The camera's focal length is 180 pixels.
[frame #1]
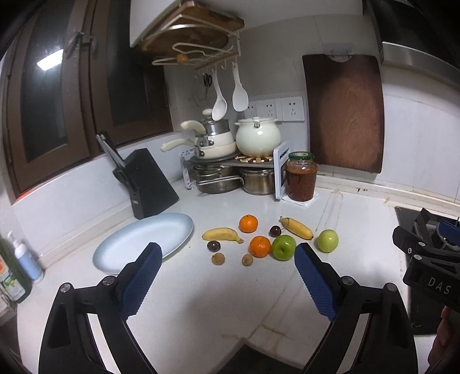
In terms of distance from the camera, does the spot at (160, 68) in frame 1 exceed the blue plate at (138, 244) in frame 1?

Yes

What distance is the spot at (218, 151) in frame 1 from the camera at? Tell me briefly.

About 63 centimeters.

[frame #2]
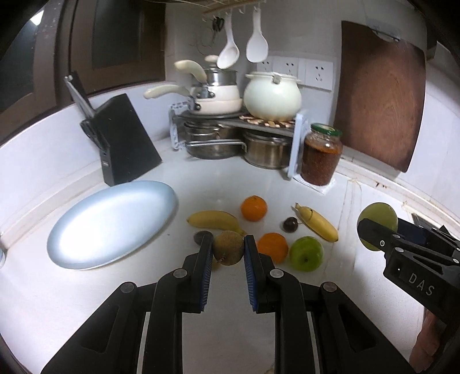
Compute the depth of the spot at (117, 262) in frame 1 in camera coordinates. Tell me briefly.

I'd estimate 37 centimeters.

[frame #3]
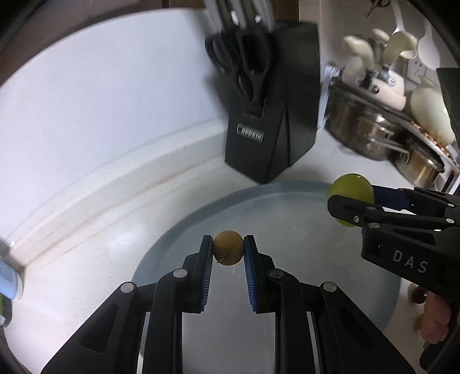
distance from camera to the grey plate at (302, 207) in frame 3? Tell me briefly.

The camera is 21 centimeters from the grey plate at (302, 207) in frame 3.

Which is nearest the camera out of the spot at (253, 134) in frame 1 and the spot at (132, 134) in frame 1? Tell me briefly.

Should be the spot at (253, 134) in frame 1.

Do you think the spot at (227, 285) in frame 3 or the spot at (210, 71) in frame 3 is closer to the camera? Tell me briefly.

Closer: the spot at (227, 285) in frame 3

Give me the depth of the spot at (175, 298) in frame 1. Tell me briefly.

Its depth is about 28 centimeters.

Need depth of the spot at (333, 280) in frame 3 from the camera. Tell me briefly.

Approximately 14 centimeters.

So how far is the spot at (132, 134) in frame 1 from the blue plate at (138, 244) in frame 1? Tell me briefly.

Straight line: 45 centimeters.

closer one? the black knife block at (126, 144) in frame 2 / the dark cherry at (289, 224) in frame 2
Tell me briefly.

The dark cherry is closer.

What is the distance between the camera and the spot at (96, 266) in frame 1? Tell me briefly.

The spot at (96, 266) in frame 1 sits about 32 centimeters away.

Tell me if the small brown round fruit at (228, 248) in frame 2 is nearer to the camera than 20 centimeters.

Yes

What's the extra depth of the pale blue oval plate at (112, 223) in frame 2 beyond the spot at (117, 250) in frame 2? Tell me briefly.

The pale blue oval plate at (112, 223) in frame 2 is 5 centimeters farther back.

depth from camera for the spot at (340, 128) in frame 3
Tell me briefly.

33 centimeters or so.

